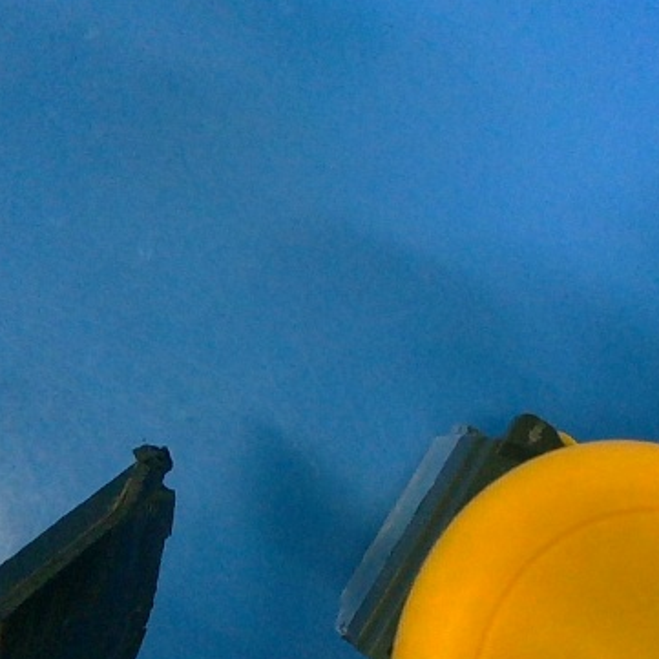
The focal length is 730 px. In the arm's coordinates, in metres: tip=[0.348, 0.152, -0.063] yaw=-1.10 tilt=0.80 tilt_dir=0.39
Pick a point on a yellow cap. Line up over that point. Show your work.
Yellow cap: pixel (628, 596)
Where the gripper would land: (470, 487)
Error right in the picture ≈ 0.008 m
Error up in the picture ≈ -0.011 m
Picture right, in the arm's axes = (cos(yaw), sin(yaw)) = (cos(-1.10), sin(-1.10)) = (0.454, -0.891)
Picture up, in the arm's axes = (-sin(yaw), cos(yaw)) = (0.891, 0.454)
Move = error right × picture right + error up × picture up = 0.008 × (0.454, -0.891) + (-0.011) × (0.891, 0.454) = (-0.006, -0.012) m
Goal = tip + move = (0.348, 0.152) + (-0.006, -0.012) = (0.342, 0.140) m
Length of the move = √((-0.006)² + (-0.012)²) = 0.013 m
Lined up already (within 0.02 m)? 0.013 < 0.02, so yes
